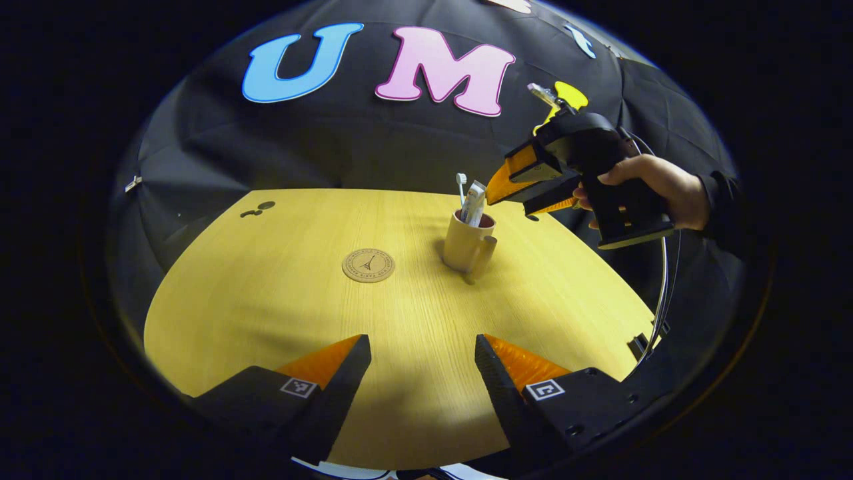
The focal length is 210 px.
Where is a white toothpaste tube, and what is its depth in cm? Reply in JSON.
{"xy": [475, 199], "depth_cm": 30.9}
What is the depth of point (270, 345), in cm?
18.2
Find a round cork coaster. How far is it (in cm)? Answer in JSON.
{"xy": [368, 264], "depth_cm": 35.4}
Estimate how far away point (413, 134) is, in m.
0.511
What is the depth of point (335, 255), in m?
0.360
